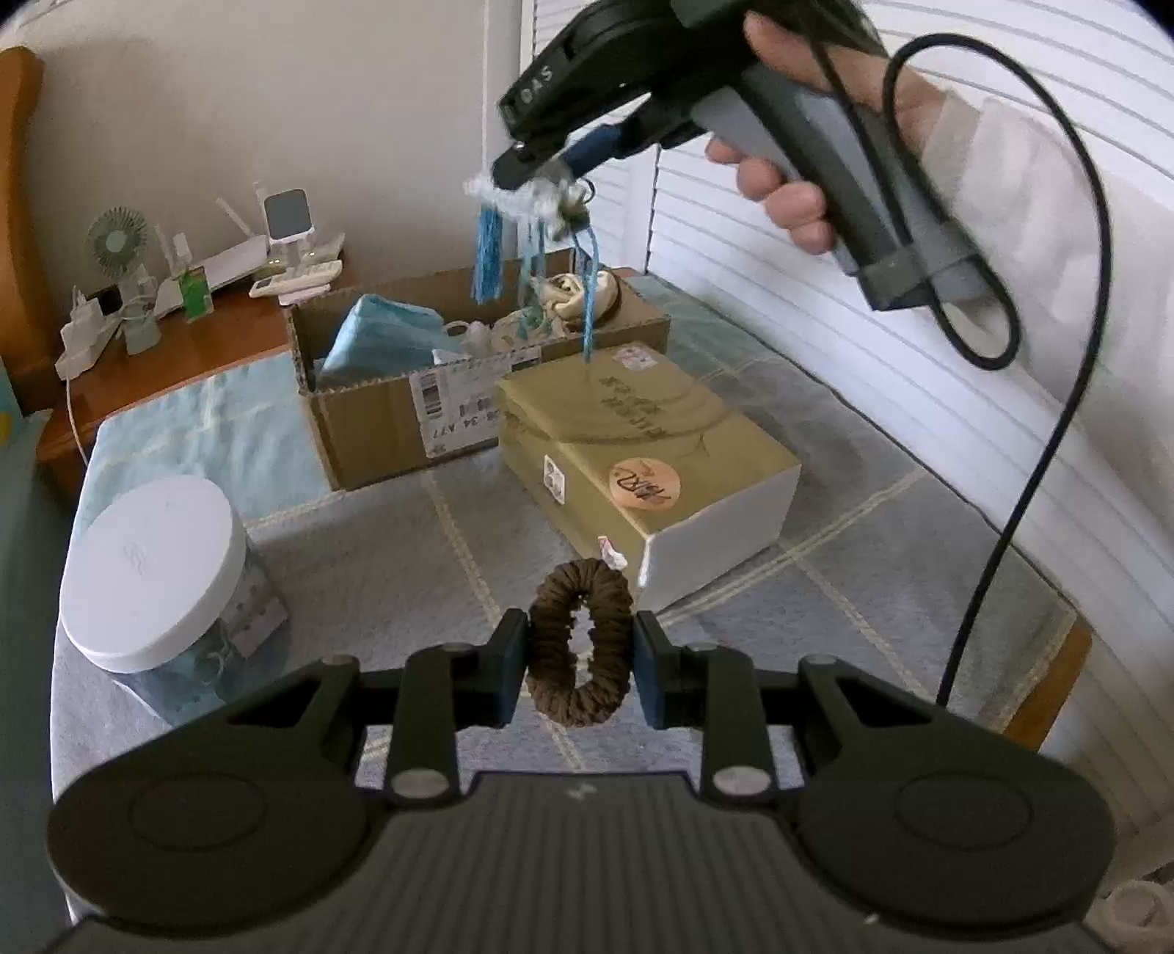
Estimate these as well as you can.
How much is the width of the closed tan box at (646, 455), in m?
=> 0.147 m
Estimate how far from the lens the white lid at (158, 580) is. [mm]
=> 163 mm
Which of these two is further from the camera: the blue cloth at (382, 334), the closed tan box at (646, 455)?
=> The blue cloth
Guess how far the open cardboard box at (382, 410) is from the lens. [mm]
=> 272 mm
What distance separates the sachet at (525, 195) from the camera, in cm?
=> 23.9 cm
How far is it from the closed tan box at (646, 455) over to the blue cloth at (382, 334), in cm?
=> 15.9 cm
